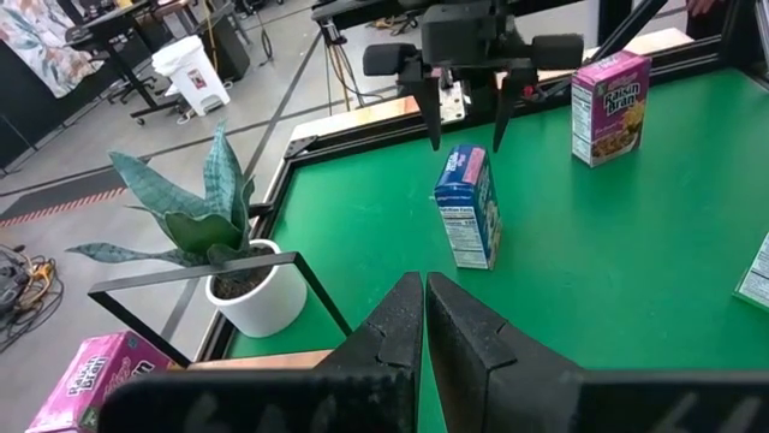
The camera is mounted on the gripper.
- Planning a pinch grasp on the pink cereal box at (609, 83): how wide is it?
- I'd put it at 8.4 centimeters.
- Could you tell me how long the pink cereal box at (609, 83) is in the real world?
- 12.7 centimeters.
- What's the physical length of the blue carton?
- Estimated 13.4 centimeters.
